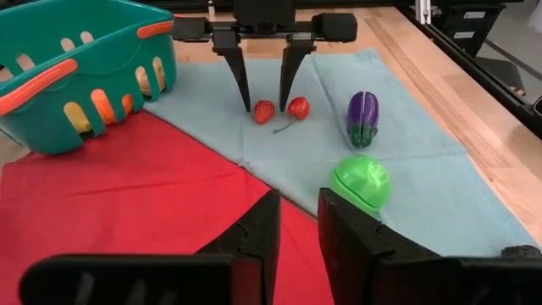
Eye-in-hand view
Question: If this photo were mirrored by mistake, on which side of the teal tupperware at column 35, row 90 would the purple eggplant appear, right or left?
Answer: Left

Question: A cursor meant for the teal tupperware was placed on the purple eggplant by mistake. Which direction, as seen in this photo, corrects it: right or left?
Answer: Left

